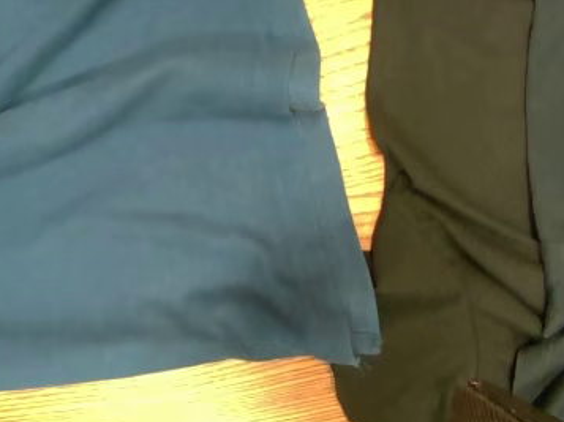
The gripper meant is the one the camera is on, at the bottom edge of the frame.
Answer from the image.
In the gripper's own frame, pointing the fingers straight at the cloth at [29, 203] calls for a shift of 127 mm left and 68 mm down.
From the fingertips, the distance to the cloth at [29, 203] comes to 295 mm.
